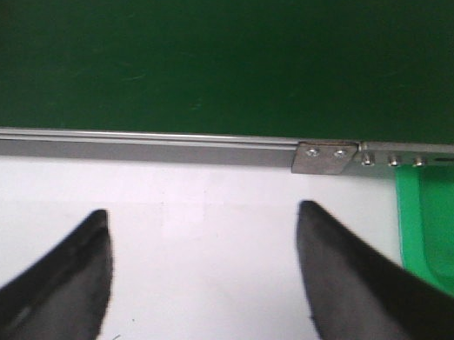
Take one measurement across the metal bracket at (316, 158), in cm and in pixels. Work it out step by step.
Real size ~ 3.6 cm
Opposite edges: (294, 158), (352, 158)
Size in pixels = 352 - 294 = 58 px
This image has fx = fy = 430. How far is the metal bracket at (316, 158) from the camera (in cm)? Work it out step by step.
Depth = focal length * real size / size in pixels = 430 * 3.6 / 58 = 26.7 cm
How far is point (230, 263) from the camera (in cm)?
30.2
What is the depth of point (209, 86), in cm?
27.1
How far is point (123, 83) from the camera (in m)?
0.277
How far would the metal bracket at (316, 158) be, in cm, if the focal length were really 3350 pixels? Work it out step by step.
Depth = focal length * real size / size in pixels = 3350 * 3.6 / 58 = 207.9 cm
